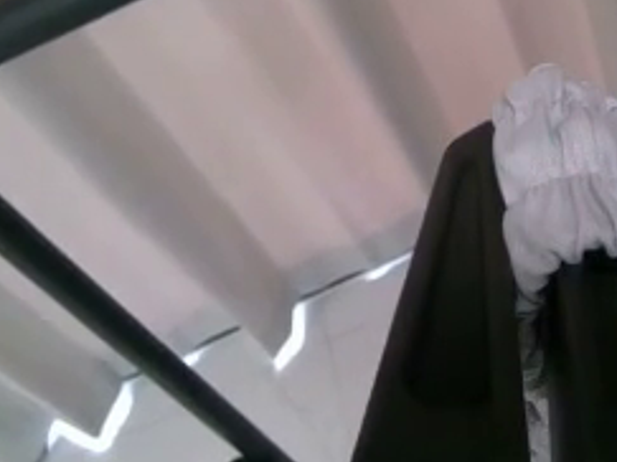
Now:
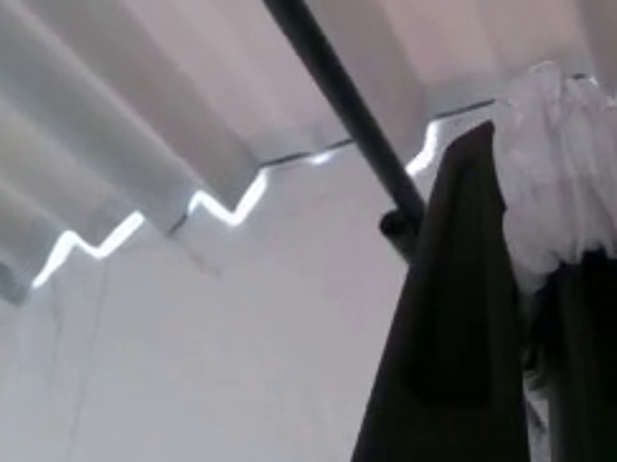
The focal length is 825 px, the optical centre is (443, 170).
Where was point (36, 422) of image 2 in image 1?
out of view
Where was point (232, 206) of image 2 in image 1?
[96, 431]
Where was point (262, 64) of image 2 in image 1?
[109, 278]
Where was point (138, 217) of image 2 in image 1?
out of view
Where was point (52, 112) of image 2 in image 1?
out of view
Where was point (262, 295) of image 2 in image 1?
out of view
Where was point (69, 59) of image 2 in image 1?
out of view
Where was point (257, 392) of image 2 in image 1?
out of view
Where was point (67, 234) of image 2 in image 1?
out of view
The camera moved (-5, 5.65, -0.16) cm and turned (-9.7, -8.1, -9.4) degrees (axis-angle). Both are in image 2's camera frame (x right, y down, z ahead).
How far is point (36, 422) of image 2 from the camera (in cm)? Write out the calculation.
Same point in image 1: out of view, so can't triangulate
Depth ≈ 161.5 cm
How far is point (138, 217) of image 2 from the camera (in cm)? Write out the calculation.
Same point in image 1: out of view, so can't triangulate
Depth ≈ 180.6 cm
